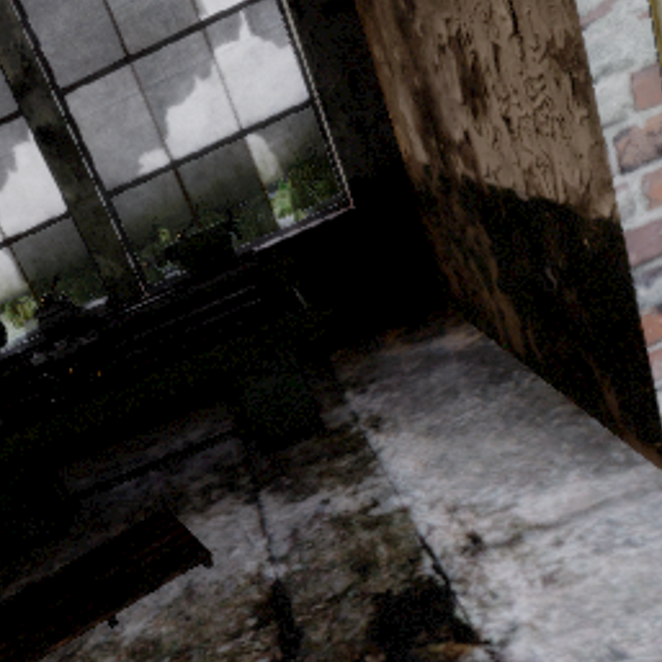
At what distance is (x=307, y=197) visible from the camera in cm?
1319

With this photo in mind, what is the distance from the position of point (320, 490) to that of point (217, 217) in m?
10.1

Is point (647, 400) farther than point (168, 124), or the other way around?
point (168, 124)

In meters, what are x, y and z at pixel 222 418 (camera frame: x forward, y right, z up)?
(6.38, -0.87, -0.71)

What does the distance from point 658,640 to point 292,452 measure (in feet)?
9.19

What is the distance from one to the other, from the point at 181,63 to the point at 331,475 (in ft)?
40.3

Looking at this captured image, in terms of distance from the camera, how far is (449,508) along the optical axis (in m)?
4.20

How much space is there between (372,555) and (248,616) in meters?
0.68

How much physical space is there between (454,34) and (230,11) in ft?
7.39

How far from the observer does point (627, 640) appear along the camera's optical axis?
10.0 ft

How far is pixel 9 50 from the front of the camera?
230 inches

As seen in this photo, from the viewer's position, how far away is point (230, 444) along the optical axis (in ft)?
19.2

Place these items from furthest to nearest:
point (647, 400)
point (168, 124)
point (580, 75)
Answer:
point (168, 124), point (647, 400), point (580, 75)

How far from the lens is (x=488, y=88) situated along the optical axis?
4.36 meters

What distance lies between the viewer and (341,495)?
184 inches

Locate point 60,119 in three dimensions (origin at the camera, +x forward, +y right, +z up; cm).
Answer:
(602, -198, 149)

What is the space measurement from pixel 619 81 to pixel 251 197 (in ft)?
38.7

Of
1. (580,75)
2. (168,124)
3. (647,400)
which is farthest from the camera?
(168,124)

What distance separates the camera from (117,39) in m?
15.2

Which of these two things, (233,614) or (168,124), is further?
(168,124)

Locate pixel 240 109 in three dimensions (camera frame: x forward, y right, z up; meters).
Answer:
(15.94, -1.79, 3.94)

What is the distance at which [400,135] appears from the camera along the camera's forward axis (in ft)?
20.9
